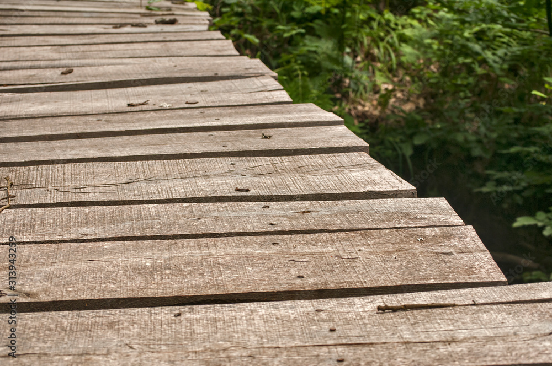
### Depth estimate for the small debris on wood at 414,307, please.
A. 84.2 cm
B. 125.5 cm
A

### the small debris on wood at 414,307, width
0.6 cm.

### What's the overall length of the small debris on wood at 414,307?
A. 20.2 cm
B. 10.5 cm
B

